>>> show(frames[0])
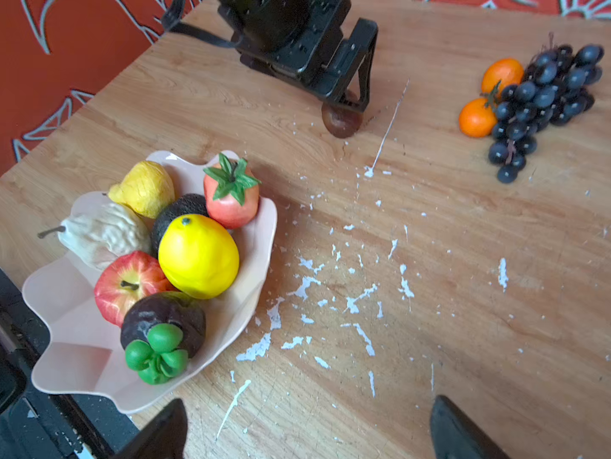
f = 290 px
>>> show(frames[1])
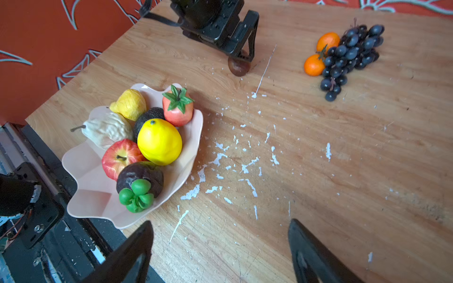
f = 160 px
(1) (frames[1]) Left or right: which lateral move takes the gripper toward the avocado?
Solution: left
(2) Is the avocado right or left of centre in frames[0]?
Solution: left
